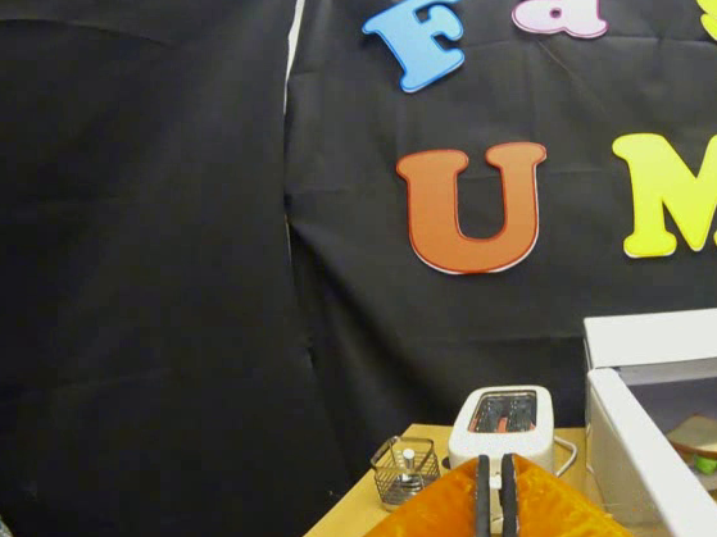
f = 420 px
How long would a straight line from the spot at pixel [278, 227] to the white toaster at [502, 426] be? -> 59.8 cm
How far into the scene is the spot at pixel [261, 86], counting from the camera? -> 77.7 cm
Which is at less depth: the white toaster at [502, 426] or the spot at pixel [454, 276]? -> The white toaster at [502, 426]
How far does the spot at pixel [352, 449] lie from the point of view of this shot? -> 87.8 cm
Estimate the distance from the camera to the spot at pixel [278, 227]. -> 82.3 cm
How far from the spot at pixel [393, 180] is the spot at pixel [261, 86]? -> 37.4 cm
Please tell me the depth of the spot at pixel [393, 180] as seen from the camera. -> 83.2 cm
